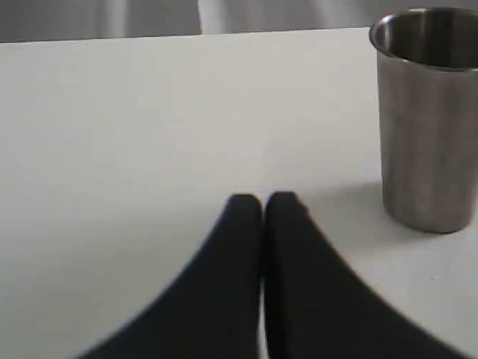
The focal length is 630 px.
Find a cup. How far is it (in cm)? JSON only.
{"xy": [446, 117], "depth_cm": 32.9}
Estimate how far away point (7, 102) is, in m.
0.529
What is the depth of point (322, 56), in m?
0.584
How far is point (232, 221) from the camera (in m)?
0.107
